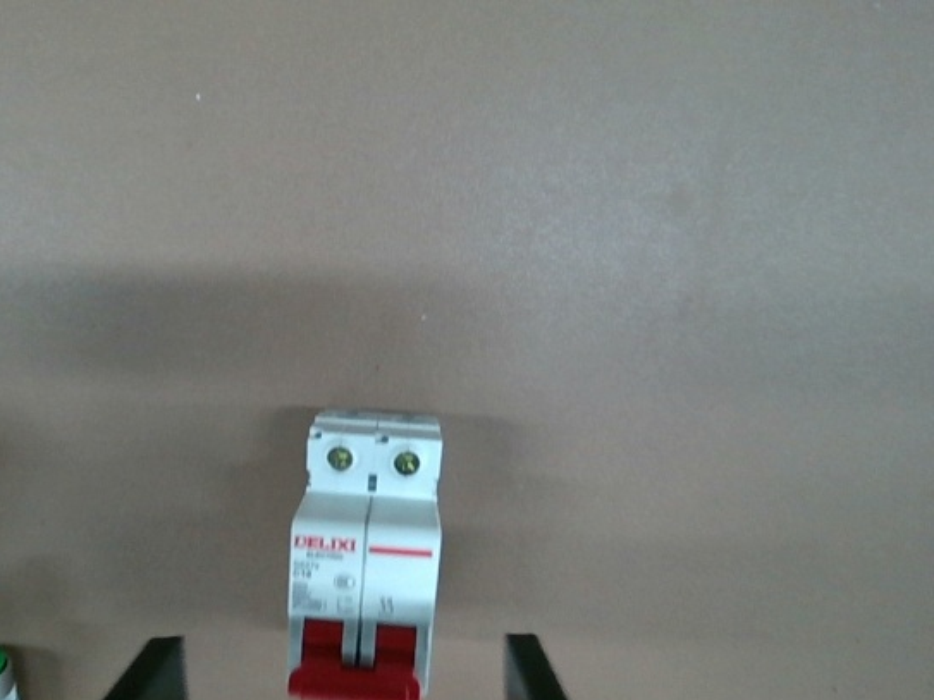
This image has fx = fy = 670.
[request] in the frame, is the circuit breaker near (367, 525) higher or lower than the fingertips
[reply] higher
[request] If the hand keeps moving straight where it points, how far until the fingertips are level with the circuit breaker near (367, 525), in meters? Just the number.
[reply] 0.006
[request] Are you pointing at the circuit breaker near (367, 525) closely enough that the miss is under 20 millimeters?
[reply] no
